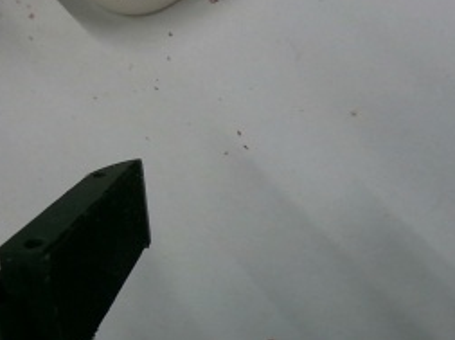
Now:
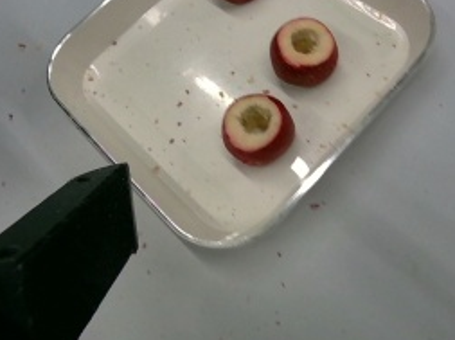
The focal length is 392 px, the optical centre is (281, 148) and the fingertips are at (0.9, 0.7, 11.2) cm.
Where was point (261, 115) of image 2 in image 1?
out of view
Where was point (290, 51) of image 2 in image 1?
out of view
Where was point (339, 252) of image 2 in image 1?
[229, 38]
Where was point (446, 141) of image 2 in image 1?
out of view
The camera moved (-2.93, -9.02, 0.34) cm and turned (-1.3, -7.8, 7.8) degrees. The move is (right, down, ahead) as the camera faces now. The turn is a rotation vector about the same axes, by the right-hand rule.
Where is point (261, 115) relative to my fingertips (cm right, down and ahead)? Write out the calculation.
In image 1: out of view, so can't triangulate
Estimated depth: about 16.9 cm
Right of the camera = (x - centre x) * depth / focal length = (261 - 281) * 16.9 / 392 = -0.9 cm
Down from the camera = (y - centre y) * depth / focal length = (115 - 148) * 16.9 / 392 = -1.4 cm
From the fingertips = (right, down, depth) - fingertips = (-0.9, -1.4, 16.9) - (0.9, 0.7, 11.2) = (-1.8, -2.1, 5.7) cm
Would the fingertips close on that exact spot? no
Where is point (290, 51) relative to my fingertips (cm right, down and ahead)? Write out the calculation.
In image 1: out of view, so can't triangulate
Estimated depth: about 17.2 cm
Right of the camera = (x - centre x) * depth / focal length = (290 - 281) * 17.2 / 392 = 0.4 cm
Down from the camera = (y - centre y) * depth / focal length = (51 - 148) * 17.2 / 392 = -4.3 cm
From the fingertips = (right, down, depth) - fingertips = (0.4, -4.3, 17.2) - (0.9, 0.7, 11.2) = (-0.5, -5.0, 6.0) cm
Would the fingertips close on that exact spot? no
